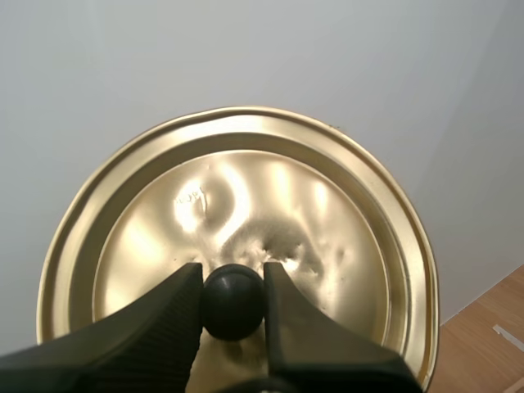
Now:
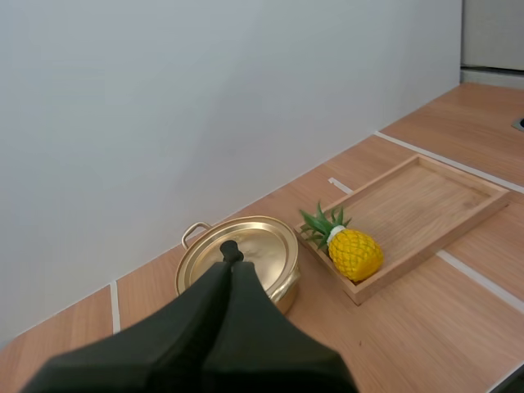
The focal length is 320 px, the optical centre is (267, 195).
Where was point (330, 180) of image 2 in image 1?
[496, 329]
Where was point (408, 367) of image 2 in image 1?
out of view
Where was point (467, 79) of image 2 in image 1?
out of view
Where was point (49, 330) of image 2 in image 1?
out of view
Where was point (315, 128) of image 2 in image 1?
[470, 269]
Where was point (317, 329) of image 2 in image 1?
out of view
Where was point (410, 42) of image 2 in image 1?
out of view
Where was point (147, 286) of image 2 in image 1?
out of view
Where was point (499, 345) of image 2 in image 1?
out of view
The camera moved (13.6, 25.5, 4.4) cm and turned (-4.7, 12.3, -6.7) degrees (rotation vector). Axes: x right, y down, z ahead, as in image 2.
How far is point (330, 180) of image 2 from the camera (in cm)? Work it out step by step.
Match in image 1: (496, 329)
Lens distortion: small
Without the rotation = (496, 329) rotated by (4.7, -12.3, 6.7) degrees = (387, 305)
Shift in y = 305 - 180 = 125 px
Pixels from centre = 305 - 195 = 110 px
Depth = (focal length * move down - pixels from centre * move ahead) / shift = (320 * 25.5 - 110 * 4.4) / 125 = (8160 - 484) / 125 = 7676 / 125 = 61.4 cm
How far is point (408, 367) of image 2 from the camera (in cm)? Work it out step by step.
Match in image 1: out of view, so can't triangulate
Depth by eye: about 32.6 cm
